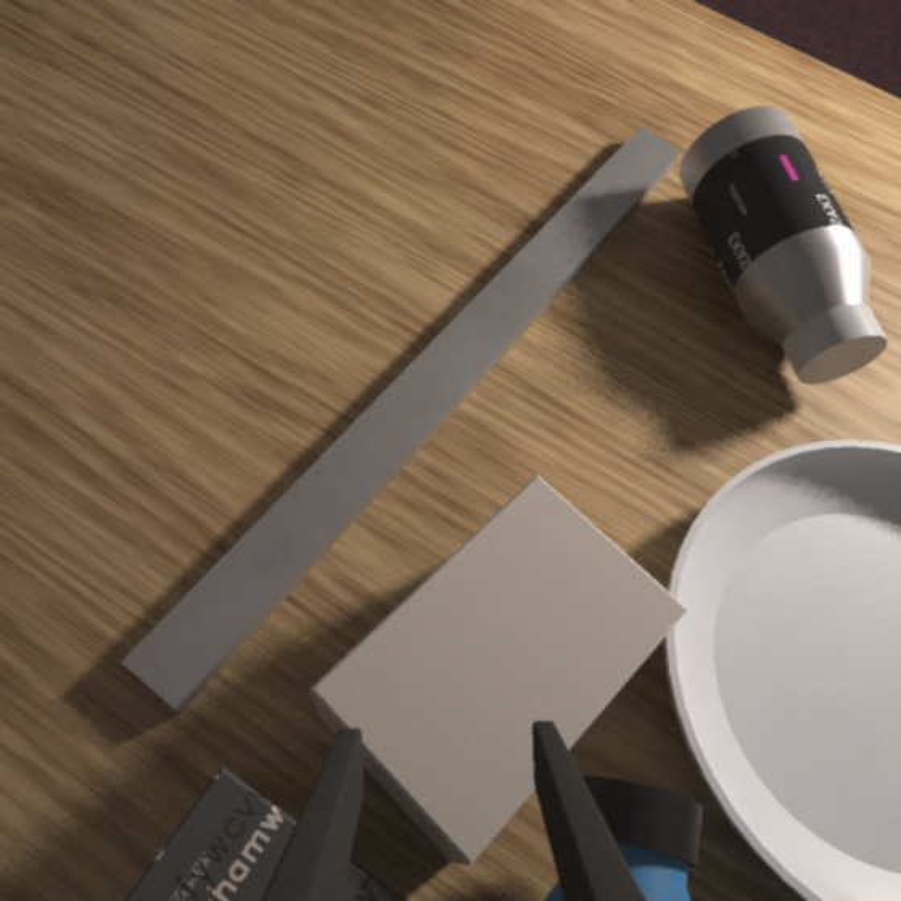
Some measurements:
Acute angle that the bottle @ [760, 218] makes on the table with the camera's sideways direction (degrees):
77
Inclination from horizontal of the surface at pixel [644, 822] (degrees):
9
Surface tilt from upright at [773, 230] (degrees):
48
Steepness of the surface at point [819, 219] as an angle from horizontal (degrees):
2
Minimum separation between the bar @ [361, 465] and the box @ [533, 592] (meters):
0.031
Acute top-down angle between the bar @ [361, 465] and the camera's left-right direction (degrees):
53
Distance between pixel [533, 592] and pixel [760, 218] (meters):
0.165
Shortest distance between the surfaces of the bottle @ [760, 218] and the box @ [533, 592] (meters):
0.108
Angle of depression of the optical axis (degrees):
63
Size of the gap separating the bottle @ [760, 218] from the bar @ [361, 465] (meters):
0.009
